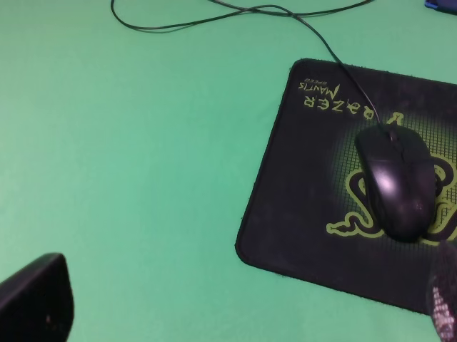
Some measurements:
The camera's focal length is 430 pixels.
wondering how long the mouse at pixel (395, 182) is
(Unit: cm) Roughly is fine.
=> 11 centimetres
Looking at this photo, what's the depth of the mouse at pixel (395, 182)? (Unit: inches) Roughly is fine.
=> 14 inches
